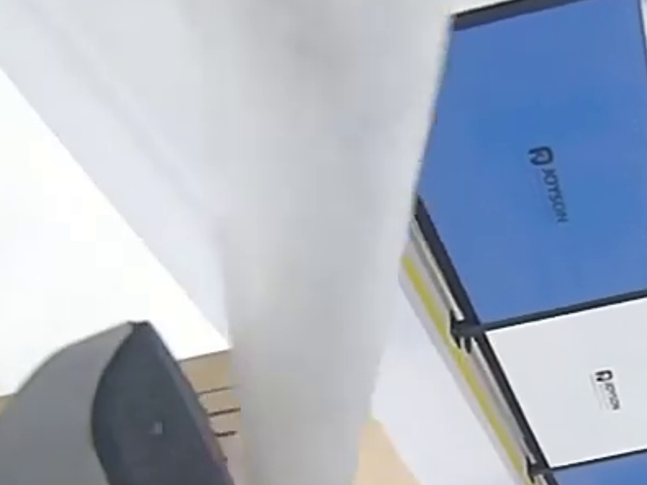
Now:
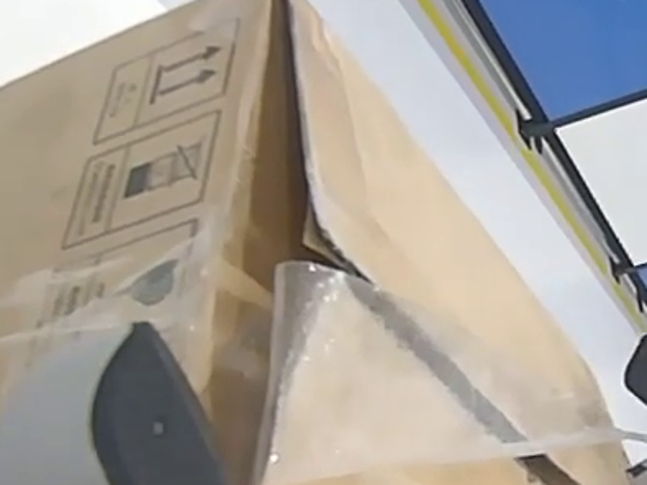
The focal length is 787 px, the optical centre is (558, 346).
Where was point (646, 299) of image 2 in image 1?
out of view
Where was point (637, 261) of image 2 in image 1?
[554, 463]
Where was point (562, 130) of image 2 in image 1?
[492, 333]
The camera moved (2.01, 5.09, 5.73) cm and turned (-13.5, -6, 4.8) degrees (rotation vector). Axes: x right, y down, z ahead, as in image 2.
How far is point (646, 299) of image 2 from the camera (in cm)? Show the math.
Same point in image 1: out of view, so can't triangulate
Depth by eye ≈ 459.0 cm
